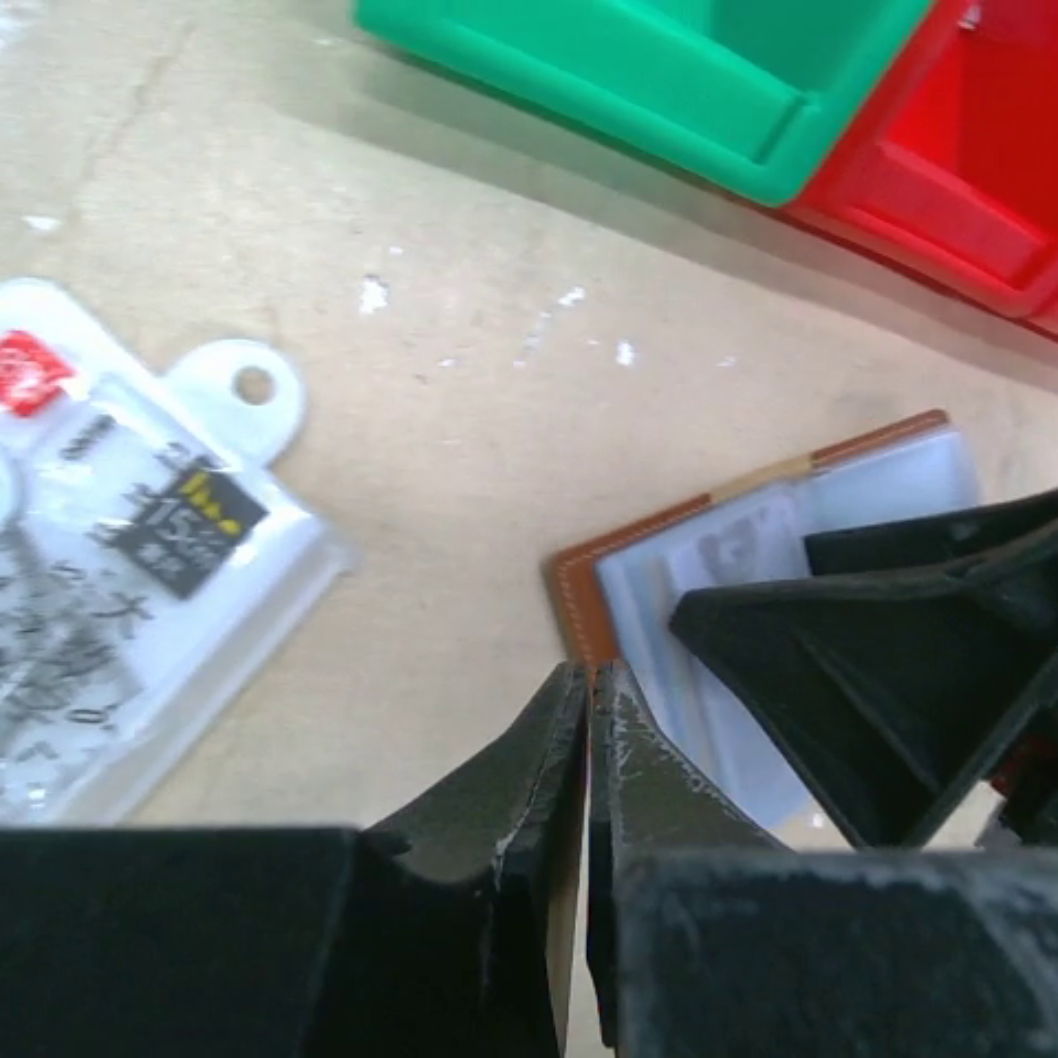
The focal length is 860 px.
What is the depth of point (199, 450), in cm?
17.3
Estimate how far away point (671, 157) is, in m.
0.218
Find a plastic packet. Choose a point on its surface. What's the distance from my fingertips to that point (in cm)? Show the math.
Where the fingertips would meet: pixel (591, 681), depth ≈ 14.8 cm
Plastic packet: pixel (122, 560), depth ≈ 16.5 cm
Forward = object depth − fingertip depth = 16.5 − 14.8 = 1.7 cm
Right of the fingertips ≈ -9.2 cm
Down from the fingertips ≈ -2.0 cm
Distance = √(forward² + right² + down²) = √(1.7² + (-9.2)² + (-2.0)²) = 9.6 cm
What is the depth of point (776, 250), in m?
0.274
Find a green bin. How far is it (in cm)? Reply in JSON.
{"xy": [739, 89], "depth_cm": 20.8}
